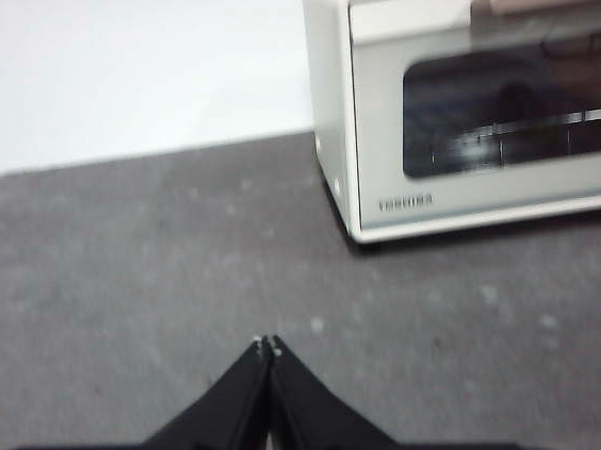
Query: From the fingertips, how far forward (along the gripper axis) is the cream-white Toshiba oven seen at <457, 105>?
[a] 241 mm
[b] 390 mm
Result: [a] 241 mm
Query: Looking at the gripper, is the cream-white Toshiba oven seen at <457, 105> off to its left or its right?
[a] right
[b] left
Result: [a] right
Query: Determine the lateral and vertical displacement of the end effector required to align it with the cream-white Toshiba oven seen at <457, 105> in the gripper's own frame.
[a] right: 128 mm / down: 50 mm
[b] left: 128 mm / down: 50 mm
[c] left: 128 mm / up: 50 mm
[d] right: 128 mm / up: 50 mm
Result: [d] right: 128 mm / up: 50 mm
